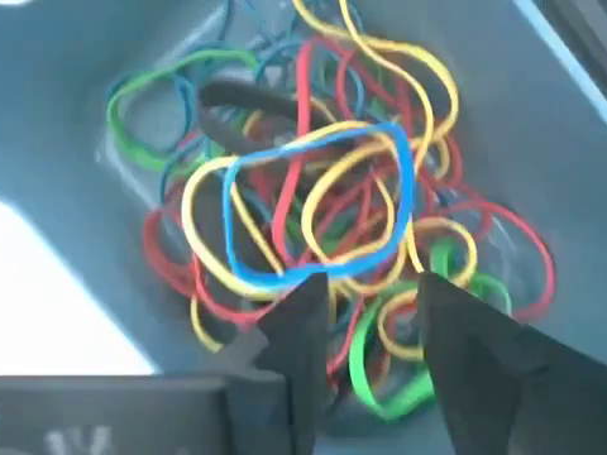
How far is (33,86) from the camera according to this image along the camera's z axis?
0.456 feet

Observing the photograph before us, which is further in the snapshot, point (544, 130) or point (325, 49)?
point (325, 49)

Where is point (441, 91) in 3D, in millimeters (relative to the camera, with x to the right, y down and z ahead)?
(51, -50, 147)

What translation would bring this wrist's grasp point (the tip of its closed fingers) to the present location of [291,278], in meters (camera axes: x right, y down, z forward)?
(-0.021, 0.000, 0.037)

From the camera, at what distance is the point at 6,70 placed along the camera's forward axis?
0.423ft

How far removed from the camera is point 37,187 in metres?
0.137

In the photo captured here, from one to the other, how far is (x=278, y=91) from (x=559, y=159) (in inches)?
3.93

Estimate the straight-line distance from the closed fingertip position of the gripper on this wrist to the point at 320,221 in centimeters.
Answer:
5.1

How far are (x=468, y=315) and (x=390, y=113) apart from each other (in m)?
0.101

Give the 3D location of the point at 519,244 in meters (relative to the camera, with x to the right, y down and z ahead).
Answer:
(0.085, 0.007, 0.157)

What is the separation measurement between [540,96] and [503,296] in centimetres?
8.1

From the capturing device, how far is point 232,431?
0.124ft

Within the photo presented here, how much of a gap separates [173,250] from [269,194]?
5.0cm

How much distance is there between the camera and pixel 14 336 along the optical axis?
188 mm

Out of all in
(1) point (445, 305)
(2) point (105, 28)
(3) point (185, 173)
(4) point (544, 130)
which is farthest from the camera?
(3) point (185, 173)

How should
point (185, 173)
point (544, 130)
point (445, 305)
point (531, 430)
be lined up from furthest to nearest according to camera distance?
1. point (185, 173)
2. point (544, 130)
3. point (445, 305)
4. point (531, 430)

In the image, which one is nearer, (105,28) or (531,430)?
(531,430)

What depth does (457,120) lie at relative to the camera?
0.491ft

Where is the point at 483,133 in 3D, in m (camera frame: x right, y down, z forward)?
(0.065, -0.034, 0.144)

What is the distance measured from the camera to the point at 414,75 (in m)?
0.151

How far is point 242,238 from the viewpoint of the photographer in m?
0.163

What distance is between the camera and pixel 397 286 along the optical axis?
0.157 m

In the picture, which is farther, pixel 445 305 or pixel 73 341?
pixel 73 341

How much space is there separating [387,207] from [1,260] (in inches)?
6.59

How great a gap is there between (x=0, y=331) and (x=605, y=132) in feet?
0.782

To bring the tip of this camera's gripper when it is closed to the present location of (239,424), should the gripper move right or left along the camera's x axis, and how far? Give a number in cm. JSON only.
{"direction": "left", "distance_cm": 2.3}

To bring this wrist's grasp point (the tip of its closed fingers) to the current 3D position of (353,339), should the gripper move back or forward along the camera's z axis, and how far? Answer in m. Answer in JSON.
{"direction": "forward", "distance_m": 0.053}
